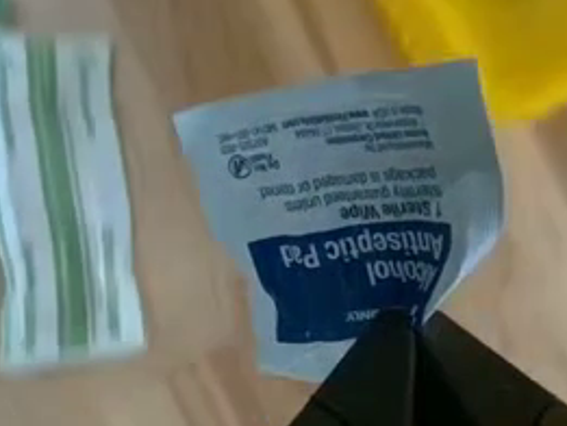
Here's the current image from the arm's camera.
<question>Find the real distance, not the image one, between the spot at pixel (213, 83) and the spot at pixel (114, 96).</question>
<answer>2.5 centimetres</answer>
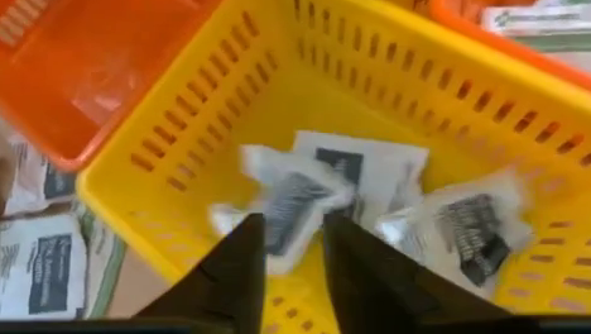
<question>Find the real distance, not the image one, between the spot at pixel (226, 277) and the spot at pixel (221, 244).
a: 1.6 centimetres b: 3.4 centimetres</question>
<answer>a</answer>
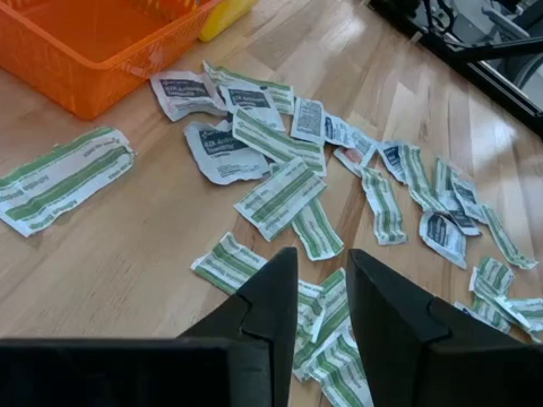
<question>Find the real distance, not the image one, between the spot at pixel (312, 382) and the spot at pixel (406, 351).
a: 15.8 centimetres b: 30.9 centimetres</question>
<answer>a</answer>
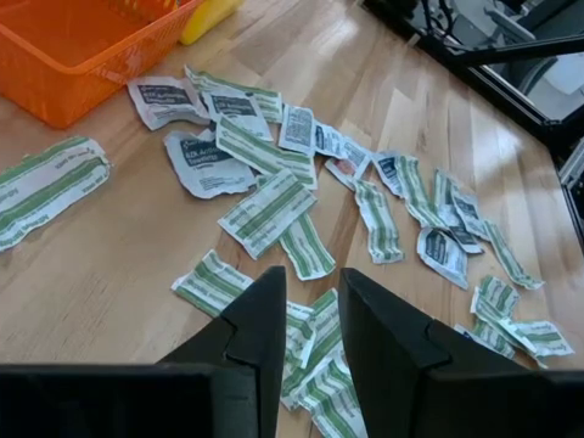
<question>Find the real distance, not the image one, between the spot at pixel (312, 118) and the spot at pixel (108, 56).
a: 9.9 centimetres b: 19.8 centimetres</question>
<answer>b</answer>
